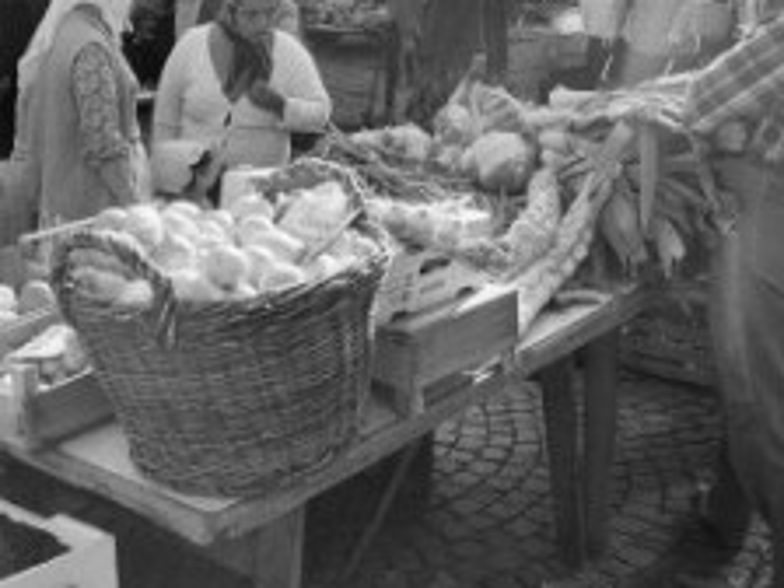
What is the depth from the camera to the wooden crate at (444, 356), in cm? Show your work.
Opposite edges: (371, 380), (520, 325)
True span across the line of sight: about 33.3 cm
Span in the image = sqrt((520 - 371)^2 + (380 - 325)^2) = 159 px
Focal length: about 1310 px
Depth = focal length * true span / span in the image = 1310 * 33.3 / 159 = 274.4 cm
